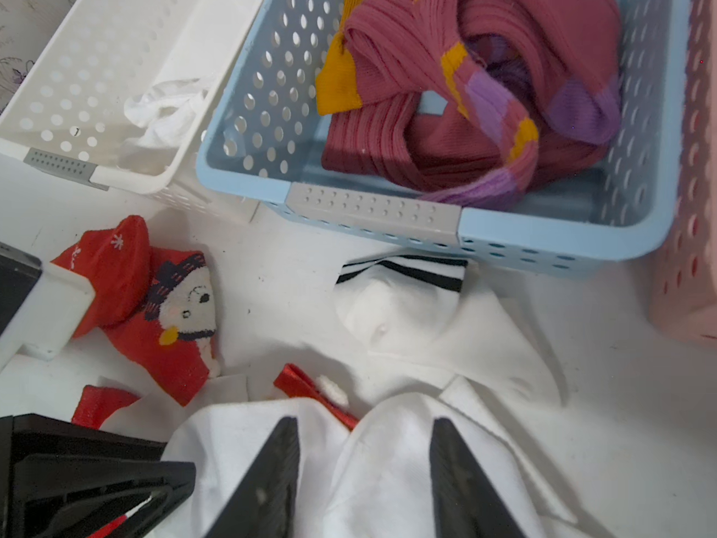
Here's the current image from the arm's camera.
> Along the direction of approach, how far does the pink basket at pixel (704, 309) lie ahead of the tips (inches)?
about 1.5 inches
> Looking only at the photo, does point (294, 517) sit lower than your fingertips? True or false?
true
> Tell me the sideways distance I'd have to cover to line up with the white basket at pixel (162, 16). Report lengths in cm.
20.5 centimetres left
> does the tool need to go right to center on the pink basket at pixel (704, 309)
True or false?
true
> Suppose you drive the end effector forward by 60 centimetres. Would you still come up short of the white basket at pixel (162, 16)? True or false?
false
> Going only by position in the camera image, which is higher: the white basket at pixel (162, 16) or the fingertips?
the white basket at pixel (162, 16)
